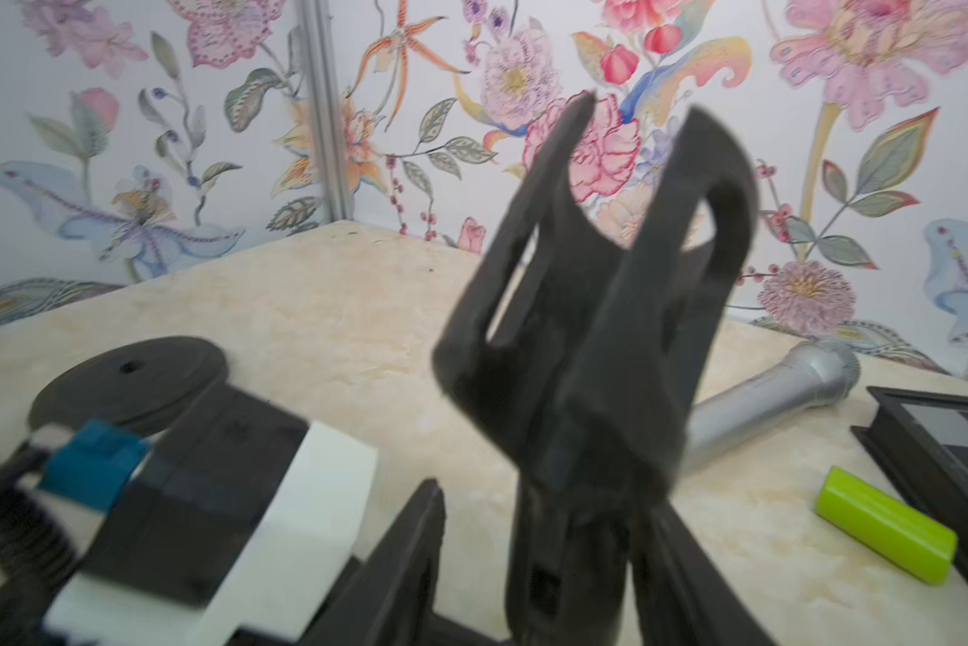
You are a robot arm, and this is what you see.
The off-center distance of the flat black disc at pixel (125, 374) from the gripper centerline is 32.7 centimetres left.
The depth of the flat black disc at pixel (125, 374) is 33.1 centimetres.
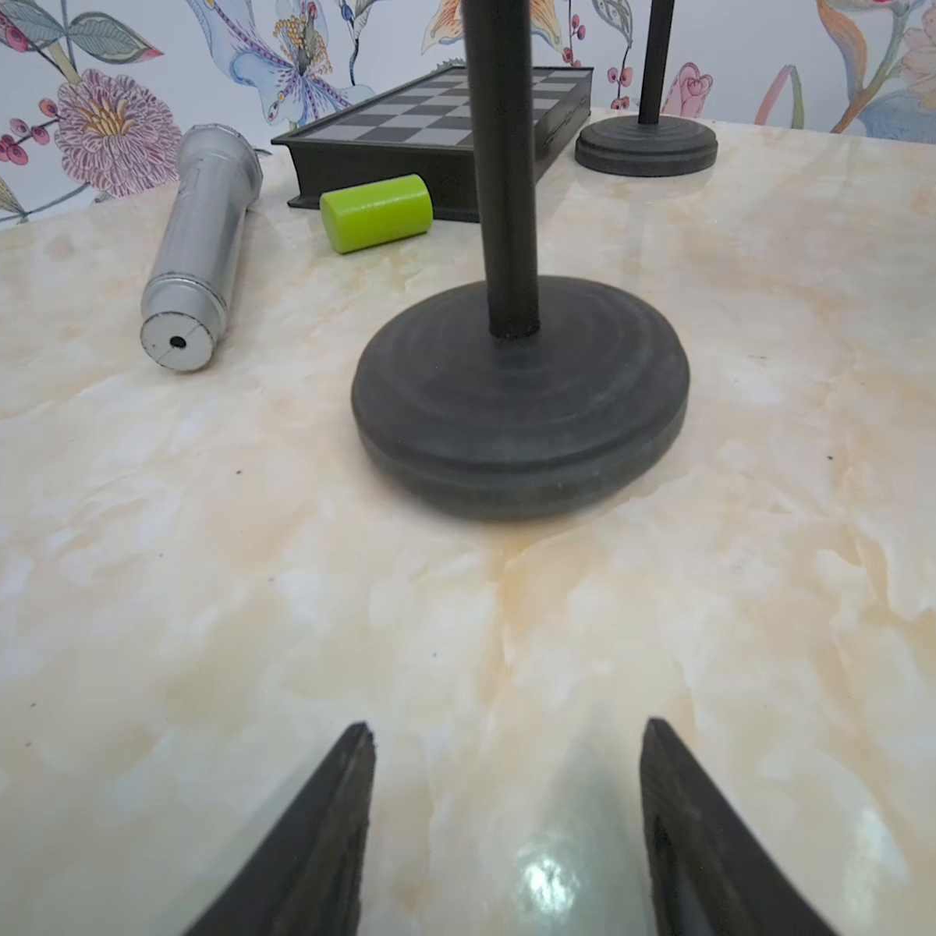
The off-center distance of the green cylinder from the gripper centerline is 7.6 centimetres left.
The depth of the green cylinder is 29.9 centimetres.
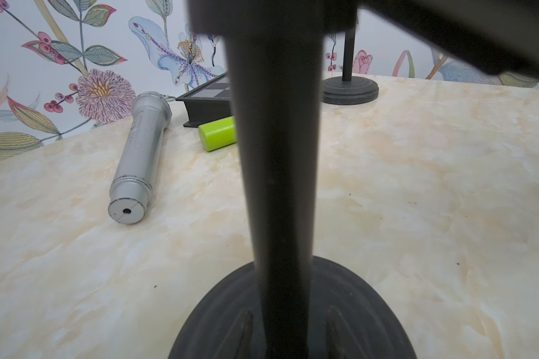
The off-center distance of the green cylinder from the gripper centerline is 8.8 centimetres left.
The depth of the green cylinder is 28.9 centimetres.
